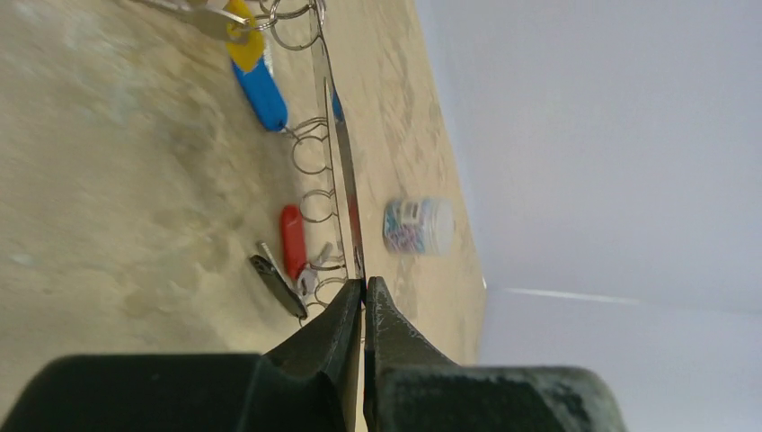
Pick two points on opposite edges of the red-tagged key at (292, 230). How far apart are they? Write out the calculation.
Physical size: about 4.6 cm
Endpoints: (289, 204), (298, 278)
Apparent size = sqrt((298 - 289)^2 + (278 - 204)^2) = 75 px
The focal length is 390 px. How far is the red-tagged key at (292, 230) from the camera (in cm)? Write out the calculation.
Distance from the camera = focal length * physical size / apparent size = 390 * 4.6 / 75 = 23.9 cm
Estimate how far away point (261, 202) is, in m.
0.221
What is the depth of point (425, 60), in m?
0.474
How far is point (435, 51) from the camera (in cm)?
49.4
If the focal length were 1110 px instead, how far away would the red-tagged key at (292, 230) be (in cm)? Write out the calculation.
Distance from the camera = focal length * physical size / apparent size = 1110 * 4.6 / 75 = 68.1 cm
